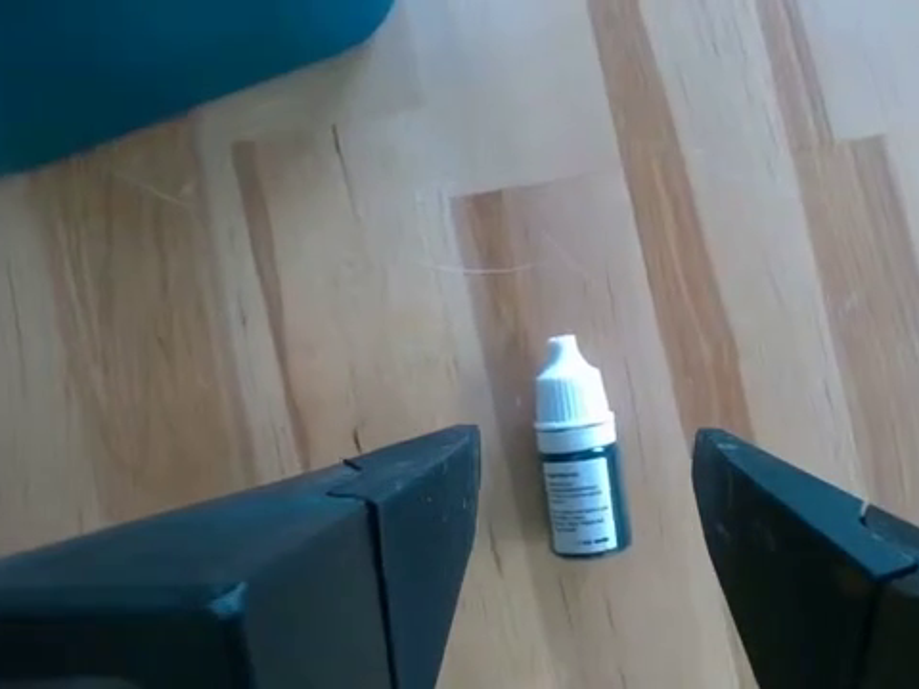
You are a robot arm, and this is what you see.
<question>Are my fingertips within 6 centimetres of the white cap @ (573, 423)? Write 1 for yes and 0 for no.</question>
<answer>1</answer>
